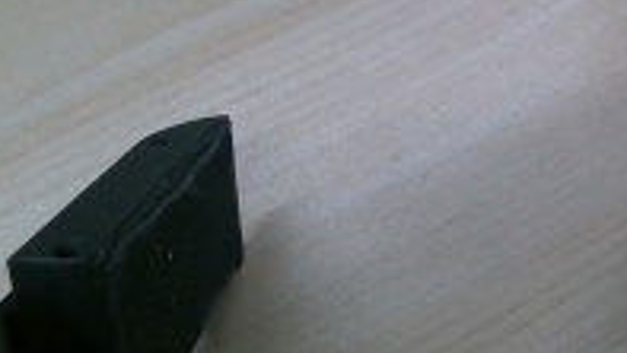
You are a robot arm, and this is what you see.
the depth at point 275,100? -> 12.0 cm
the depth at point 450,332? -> 9.8 cm
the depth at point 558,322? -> 9.6 cm
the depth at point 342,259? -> 10.6 cm
